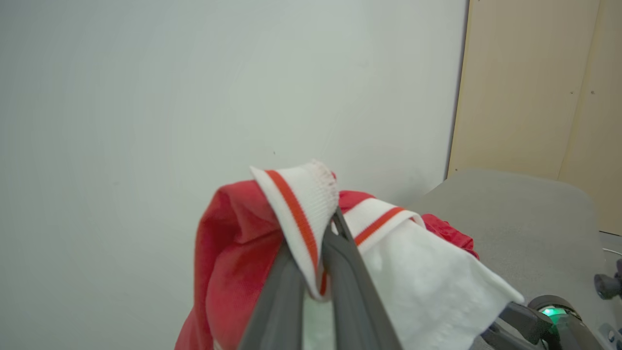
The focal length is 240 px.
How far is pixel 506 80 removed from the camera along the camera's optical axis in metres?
1.130

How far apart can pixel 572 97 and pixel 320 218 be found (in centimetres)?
150.7

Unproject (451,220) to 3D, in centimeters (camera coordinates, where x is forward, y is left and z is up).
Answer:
(69.0, -41.5, -10.3)

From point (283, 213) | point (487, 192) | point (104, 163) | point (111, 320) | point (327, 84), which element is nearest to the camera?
point (283, 213)

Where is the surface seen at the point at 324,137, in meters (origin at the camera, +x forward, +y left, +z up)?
(0.785, -0.043, 0.160)

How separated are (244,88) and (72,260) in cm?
49.8

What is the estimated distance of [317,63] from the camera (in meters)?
0.697

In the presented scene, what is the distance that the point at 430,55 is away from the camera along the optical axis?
1.107 m

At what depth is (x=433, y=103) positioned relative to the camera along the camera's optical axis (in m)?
1.239

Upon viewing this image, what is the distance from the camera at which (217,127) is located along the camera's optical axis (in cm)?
55.0

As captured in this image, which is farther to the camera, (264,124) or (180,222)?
(264,124)

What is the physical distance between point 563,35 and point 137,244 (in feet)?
5.505

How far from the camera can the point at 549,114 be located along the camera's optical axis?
1.054 m

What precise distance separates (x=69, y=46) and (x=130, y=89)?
10.3cm

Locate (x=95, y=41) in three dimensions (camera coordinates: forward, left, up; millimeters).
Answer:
(377, 367, 247)

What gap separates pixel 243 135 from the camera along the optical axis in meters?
0.598

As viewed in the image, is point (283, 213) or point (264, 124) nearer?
point (283, 213)

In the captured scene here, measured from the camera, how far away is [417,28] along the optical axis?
966mm

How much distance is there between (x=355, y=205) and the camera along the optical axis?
0.114m

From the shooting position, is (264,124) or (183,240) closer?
(183,240)

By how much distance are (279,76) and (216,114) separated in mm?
202

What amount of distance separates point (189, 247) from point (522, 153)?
1.544 meters

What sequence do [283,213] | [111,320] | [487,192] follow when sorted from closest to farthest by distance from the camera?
[283,213] → [111,320] → [487,192]
